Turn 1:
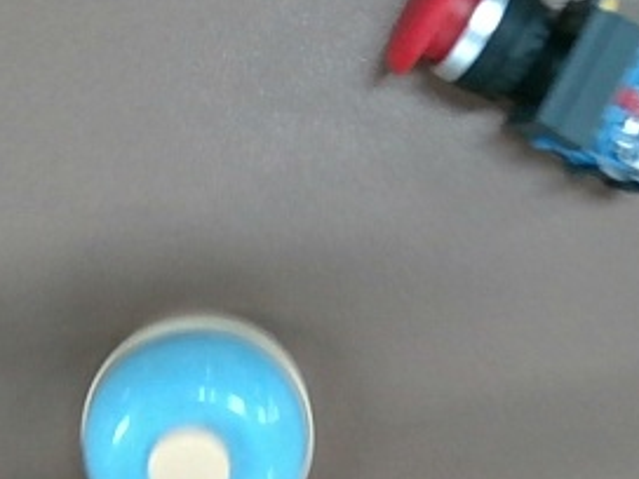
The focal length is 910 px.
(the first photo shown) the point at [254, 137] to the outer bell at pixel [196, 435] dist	3 inches
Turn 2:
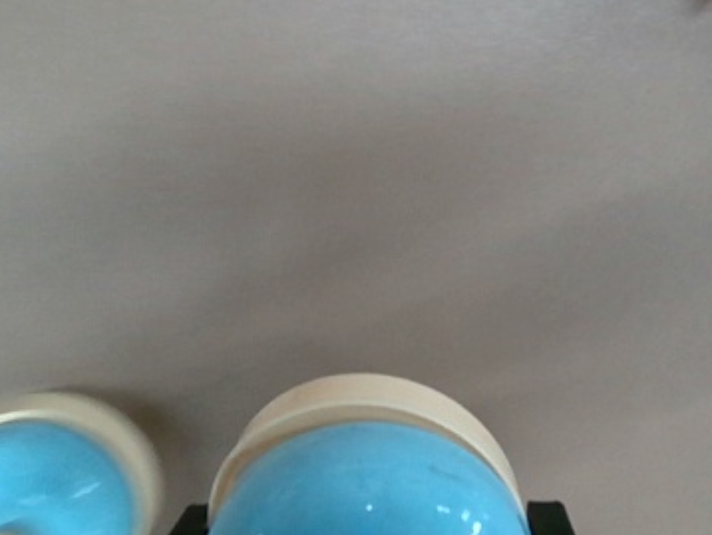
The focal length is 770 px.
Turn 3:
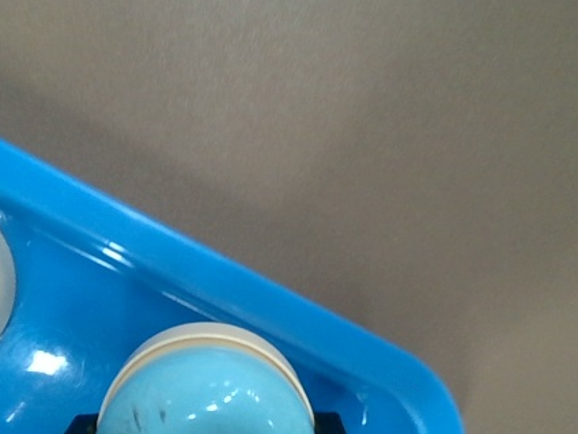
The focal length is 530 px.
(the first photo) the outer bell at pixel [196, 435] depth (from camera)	8 inches
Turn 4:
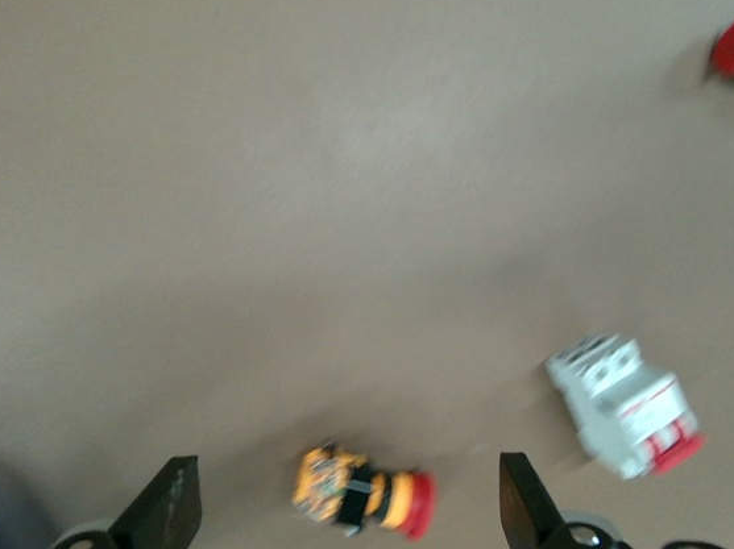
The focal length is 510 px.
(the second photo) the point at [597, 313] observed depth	9 inches
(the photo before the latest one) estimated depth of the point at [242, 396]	5 inches
